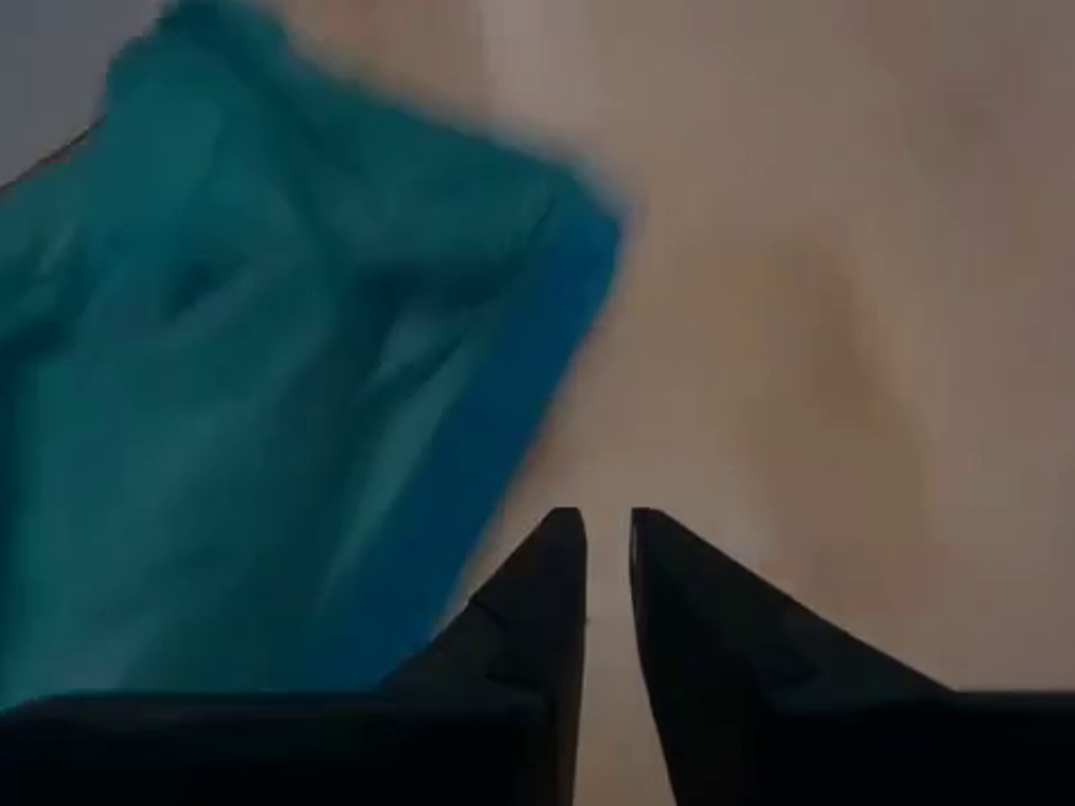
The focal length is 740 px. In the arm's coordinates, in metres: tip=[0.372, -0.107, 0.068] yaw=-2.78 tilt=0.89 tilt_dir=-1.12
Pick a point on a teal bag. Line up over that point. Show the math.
Teal bag: pixel (166, 472)
Going straight down, the gripper lands at: (624, 637)
Gap right in the picture ≈ -0.120 m
Gap up in the picture ≈ 0.048 m
Picture right, in the arm's axes = (cos(yaw), sin(yaw)) = (cos(-2.78), sin(-2.78)) = (-0.935, -0.354)
Picture up, in the arm's axes = (-sin(yaw), cos(yaw)) = (0.354, -0.935)
Move = gap right · picture right + gap up · picture up = -0.120 · (-0.935, -0.354) + 0.048 · (0.354, -0.935) = (0.129, -0.002) m
Goal = tip + move = (0.372, -0.107) + (0.129, -0.002) = (0.501, -0.109) m
Distance to move = √(0.129² + (-0.002)²) = 0.129 m
Already lined up (within 0.02 m)? 0.129 ≥ 0.02, so no
